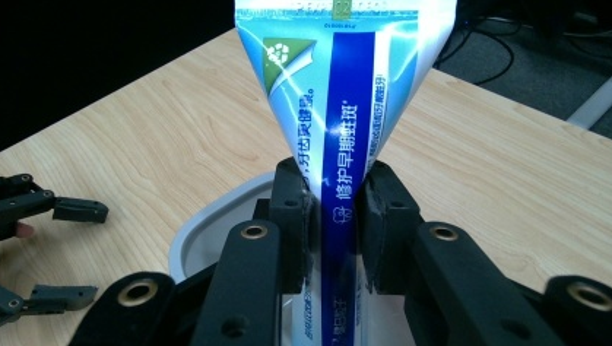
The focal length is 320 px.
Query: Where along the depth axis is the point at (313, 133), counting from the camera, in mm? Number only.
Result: 85
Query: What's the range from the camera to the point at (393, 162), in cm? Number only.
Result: 29.9
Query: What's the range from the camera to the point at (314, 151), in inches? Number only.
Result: 3.4
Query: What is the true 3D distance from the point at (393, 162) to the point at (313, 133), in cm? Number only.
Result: 22.8
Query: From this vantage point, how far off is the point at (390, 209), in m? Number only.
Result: 0.074
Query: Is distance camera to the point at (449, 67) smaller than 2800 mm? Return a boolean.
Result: true
